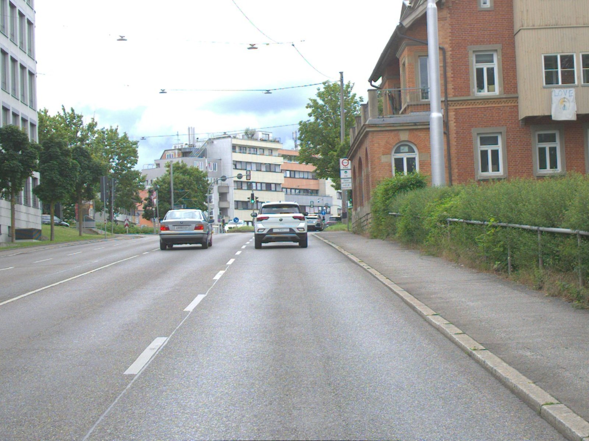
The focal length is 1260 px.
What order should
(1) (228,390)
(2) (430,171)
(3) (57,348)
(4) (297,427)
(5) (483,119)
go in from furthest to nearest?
(5) (483,119) > (2) (430,171) > (3) (57,348) > (1) (228,390) > (4) (297,427)

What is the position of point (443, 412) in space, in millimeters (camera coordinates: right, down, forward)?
(1084, 1393, 9176)

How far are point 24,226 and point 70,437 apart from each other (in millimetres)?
58517

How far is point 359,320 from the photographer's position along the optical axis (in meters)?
15.8

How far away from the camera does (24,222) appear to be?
65.3 meters

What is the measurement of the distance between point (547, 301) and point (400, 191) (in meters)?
27.2

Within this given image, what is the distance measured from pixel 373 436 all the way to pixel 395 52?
163ft

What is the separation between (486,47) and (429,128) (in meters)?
3.98

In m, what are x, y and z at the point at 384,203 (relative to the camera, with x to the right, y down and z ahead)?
(3.49, -0.64, 49.02)

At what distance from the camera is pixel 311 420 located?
28.5 ft

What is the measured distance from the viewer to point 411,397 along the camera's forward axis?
969cm

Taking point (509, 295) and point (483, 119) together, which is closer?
point (509, 295)

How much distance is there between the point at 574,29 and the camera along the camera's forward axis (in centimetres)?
4932

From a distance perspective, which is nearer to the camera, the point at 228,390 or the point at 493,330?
the point at 228,390

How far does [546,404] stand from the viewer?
29.3 feet

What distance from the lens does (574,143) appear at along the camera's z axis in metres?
50.4

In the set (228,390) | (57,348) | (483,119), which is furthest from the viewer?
(483,119)

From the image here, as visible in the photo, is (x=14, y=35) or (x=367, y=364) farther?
(x=14, y=35)

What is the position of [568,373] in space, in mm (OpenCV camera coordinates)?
(2223, 1237, 10238)

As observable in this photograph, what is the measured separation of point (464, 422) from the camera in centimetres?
870

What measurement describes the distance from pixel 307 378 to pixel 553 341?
9.66 feet

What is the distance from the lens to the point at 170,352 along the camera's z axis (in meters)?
12.7

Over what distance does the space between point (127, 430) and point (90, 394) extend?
1.61 metres
